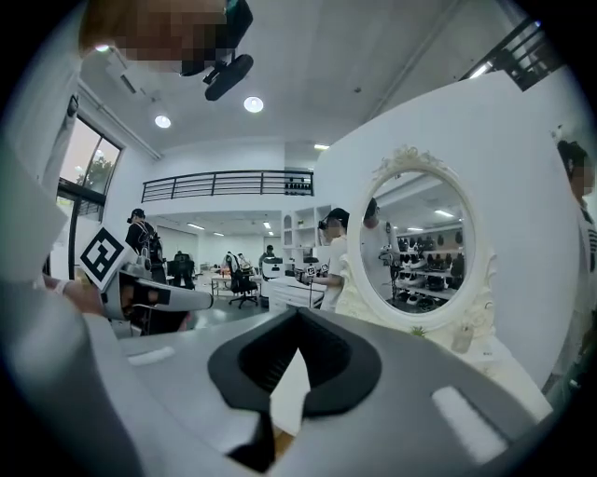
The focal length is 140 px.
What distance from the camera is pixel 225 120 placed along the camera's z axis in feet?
10.57

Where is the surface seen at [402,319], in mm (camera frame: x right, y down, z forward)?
(389, 298, 403)

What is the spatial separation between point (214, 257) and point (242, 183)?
2.91 m

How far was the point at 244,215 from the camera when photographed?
13.440 feet

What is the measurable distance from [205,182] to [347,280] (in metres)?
4.75

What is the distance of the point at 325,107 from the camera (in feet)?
10.49

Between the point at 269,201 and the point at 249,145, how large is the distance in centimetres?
209.9

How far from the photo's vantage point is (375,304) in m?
0.47

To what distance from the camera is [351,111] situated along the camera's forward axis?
3326 mm

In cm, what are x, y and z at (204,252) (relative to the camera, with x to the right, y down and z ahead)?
(-347.6, 56.7, 481.5)

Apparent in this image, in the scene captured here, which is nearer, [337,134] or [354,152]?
[354,152]

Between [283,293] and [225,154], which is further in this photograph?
[225,154]

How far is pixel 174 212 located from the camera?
3.54m

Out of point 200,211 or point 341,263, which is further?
point 200,211

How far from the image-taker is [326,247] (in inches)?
80.68

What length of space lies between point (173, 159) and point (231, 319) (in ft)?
17.44

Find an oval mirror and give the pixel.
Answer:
(425,246)

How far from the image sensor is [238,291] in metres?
2.92
